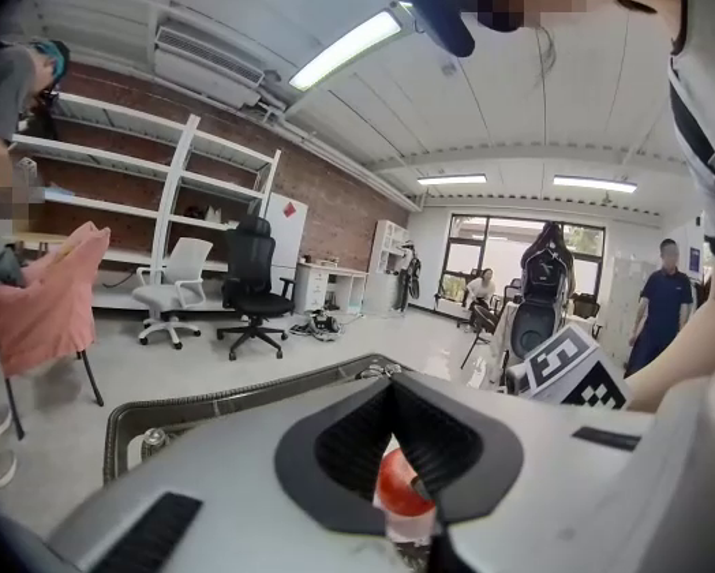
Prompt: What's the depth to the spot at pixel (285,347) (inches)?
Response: ~68.6 in

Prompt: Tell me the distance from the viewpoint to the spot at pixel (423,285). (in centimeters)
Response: ~438.1 cm

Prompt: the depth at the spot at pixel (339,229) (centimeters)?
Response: ~334.9 cm

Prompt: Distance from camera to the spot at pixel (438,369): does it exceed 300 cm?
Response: No

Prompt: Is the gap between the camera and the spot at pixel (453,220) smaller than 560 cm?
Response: Yes

